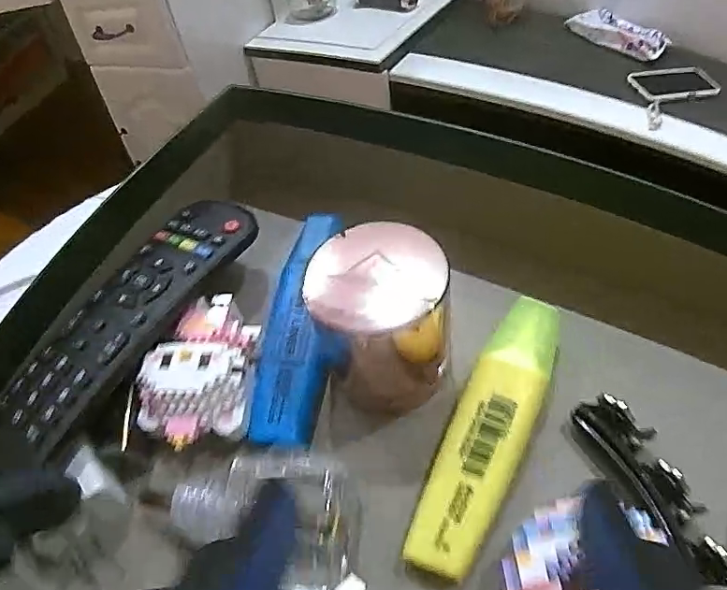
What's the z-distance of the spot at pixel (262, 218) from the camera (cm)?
27.8 cm.
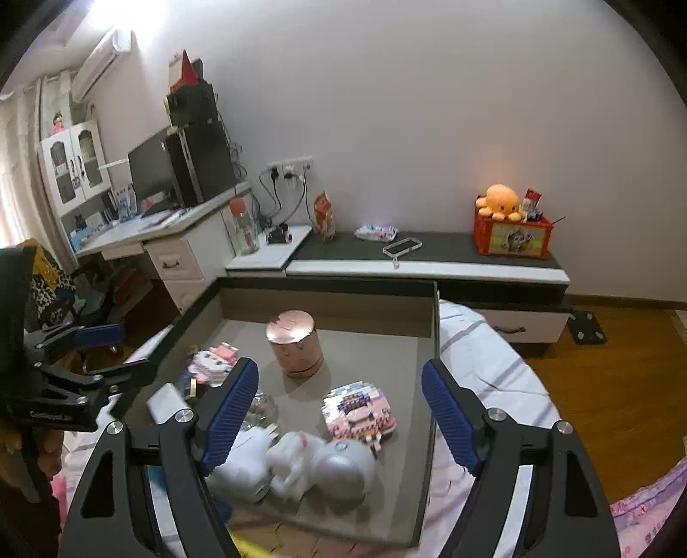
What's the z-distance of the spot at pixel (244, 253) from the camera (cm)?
117.3 cm.
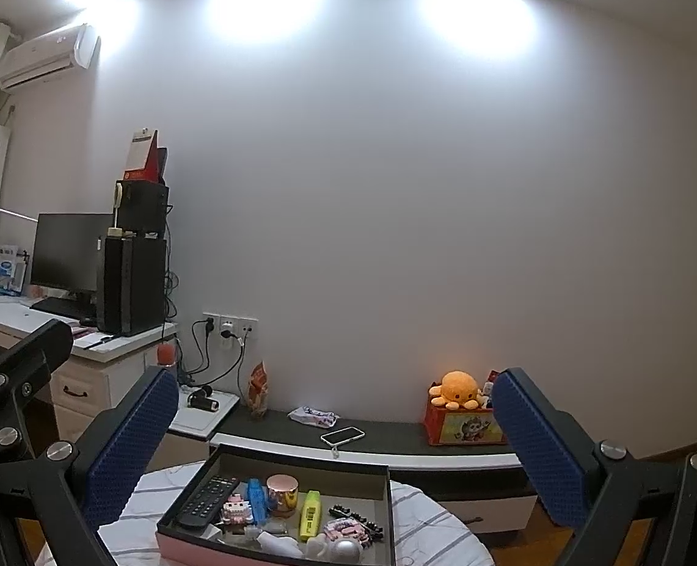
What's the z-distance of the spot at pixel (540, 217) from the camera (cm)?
144.5 cm.
